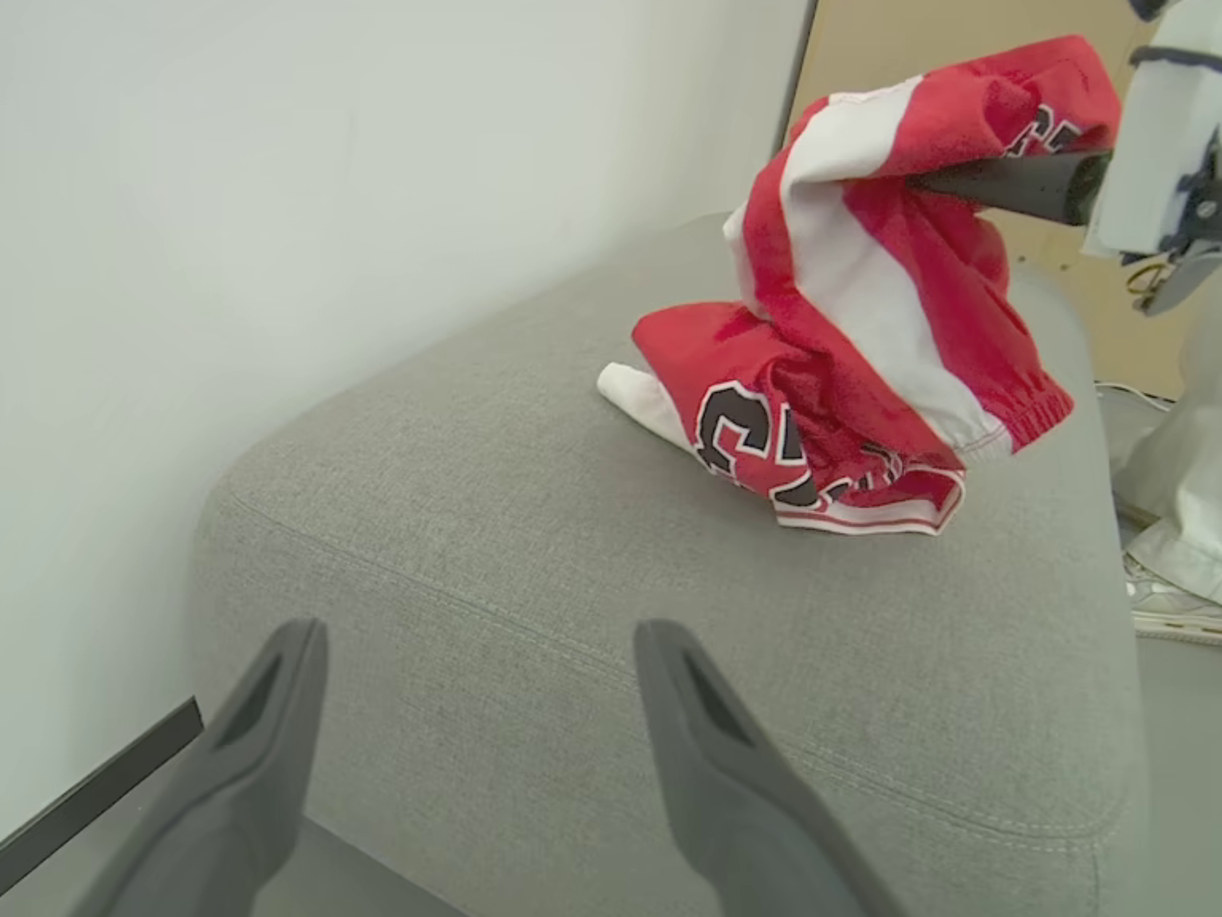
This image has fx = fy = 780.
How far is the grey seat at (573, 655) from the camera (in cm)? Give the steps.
True span ≈ 52.7 cm
Endpoints: (197, 675), (1130, 627)
Apparent span = √((1130 − 197)² + (675 − 627)²) = 934 px
Distance from the camera = focal length × true span / apparent span = 780 × 52.7 / 934 = 44.0 cm
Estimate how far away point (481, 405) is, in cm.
51.0
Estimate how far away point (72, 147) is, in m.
0.426
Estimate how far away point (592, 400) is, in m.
0.509
